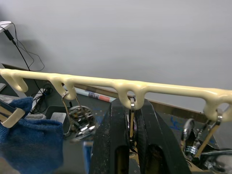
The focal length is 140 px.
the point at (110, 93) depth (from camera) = 117.8 centimeters.
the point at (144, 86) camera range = 7.1 centimeters.
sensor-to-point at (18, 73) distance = 9.4 centimeters.
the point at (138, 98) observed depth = 7.3 centimeters.
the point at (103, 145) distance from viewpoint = 6.0 centimeters.
